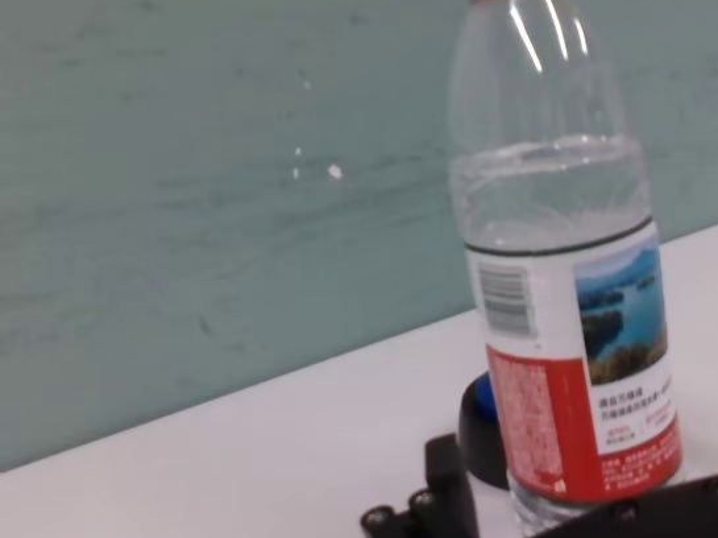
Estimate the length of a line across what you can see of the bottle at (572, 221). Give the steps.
Real size ≈ 6.0 cm
Opposite edges: (465, 243), (650, 206)
Size in the image = sqrt((650 - 465)^2 + (243 - 206)^2) = 189 px
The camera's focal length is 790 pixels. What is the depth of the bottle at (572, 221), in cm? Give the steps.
Depth = focal length * real size / size in the image = 790 * 6.0 / 189 = 25.1 cm
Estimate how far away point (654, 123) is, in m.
0.64
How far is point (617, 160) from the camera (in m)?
0.24
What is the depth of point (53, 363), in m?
0.47
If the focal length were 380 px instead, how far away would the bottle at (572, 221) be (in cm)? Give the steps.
Depth = focal length * real size / size in the image = 380 * 6.0 / 189 = 12.1 cm
